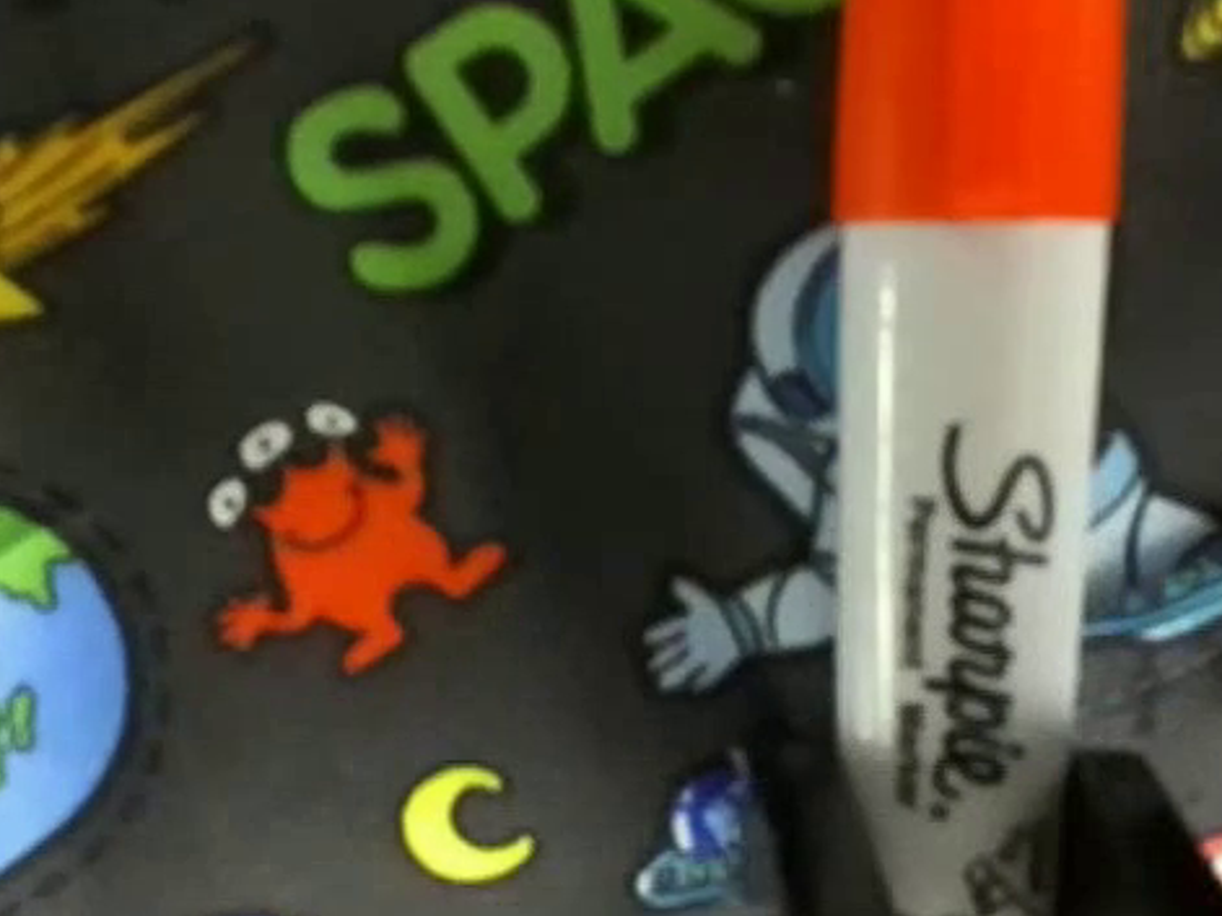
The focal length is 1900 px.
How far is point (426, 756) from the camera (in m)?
0.19
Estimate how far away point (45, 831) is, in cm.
18.4
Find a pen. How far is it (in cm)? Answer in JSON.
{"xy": [976, 97], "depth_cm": 14.8}
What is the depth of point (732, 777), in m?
0.19
